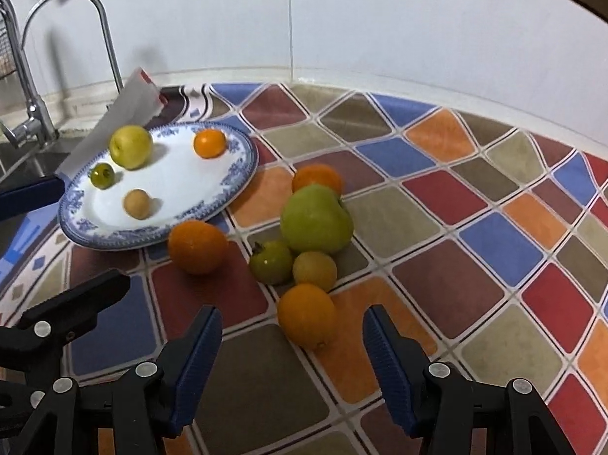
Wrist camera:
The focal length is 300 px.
- If the orange near column 306, row 314 is pushed straight away from the small tan fruit near column 138, row 203, which way does the orange near column 306, row 314 slide in the image, left or right?
(A) right
(B) left
- (A)
- If the orange near column 306, row 314 and the small tan fruit near column 138, row 203 were packed into a tray keeping their left-to-right order from the photo, which end would the orange near column 306, row 314 go in, right or left?
(A) right
(B) left
- (A)
- If I tell someone to run a cable straight from the camera to one object, which needs less cable, the small tan fruit near column 138, row 203 or the orange near column 306, row 314?
(A) the small tan fruit
(B) the orange
- (B)
- Which statement about distance from the camera is false: the orange near column 306, row 314 is nearer or the small tan fruit near column 138, row 203 is nearer?
(A) the orange is nearer
(B) the small tan fruit is nearer
- (B)
